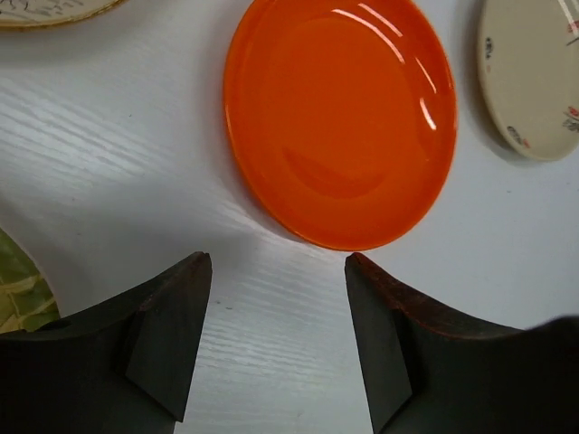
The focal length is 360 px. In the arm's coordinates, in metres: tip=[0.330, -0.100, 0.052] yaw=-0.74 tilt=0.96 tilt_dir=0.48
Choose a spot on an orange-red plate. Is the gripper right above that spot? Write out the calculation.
Orange-red plate: at (339, 117)
Spot straight below the gripper: (248, 252)
Offset right in the image ~ 0.052 m
Offset up in the image ~ 0.073 m
Image right, in the arm's axes = (cos(yaw), sin(yaw)) = (cos(-0.74), sin(-0.74)) = (0.738, -0.674)
Image up, in the arm's axes = (-sin(yaw), cos(yaw)) = (0.674, 0.738)
Move = offset right * image right + offset up * image up = 0.052 * (0.738, -0.674) + 0.073 * (0.674, 0.738) = (0.088, 0.019) m
Goal = tip + move = (0.330, -0.100) + (0.088, 0.019) = (0.418, -0.081) m
Distance to move = sqrt(0.088**2 + 0.019**2) = 0.090 m
Lined up (within 0.02 m)? 0.090 >= 0.02, so no
